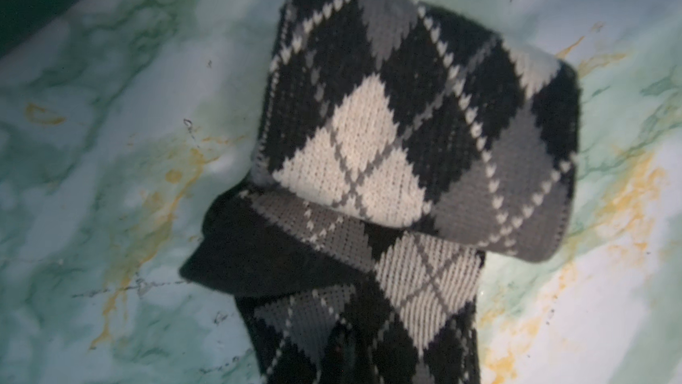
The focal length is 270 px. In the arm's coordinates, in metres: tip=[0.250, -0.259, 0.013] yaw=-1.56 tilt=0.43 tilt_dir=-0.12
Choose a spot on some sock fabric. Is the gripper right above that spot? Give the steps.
Sock fabric: pixel (413, 168)
Spot straight below the gripper: (340, 334)
Error right in the picture: about 0.016 m
Error up in the picture: about 0.056 m
Picture right, in the arm's axes = (cos(yaw), sin(yaw)) = (cos(-1.56), sin(-1.56)) = (0.011, -1.000)
Picture up, in the arm's axes = (-sin(yaw), cos(yaw)) = (1.000, 0.011)
Move = error right * picture right + error up * picture up = 0.016 * (0.011, -1.000) + 0.056 * (1.000, 0.011) = (0.056, -0.015) m
New position = tip + move = (0.250, -0.259) + (0.056, -0.015) = (0.306, -0.274) m
Length of the move = sqrt(0.056^2 + (-0.015)^2) = 0.058 m
Lined up (within 0.02 m)? 0.058 >= 0.02, so no
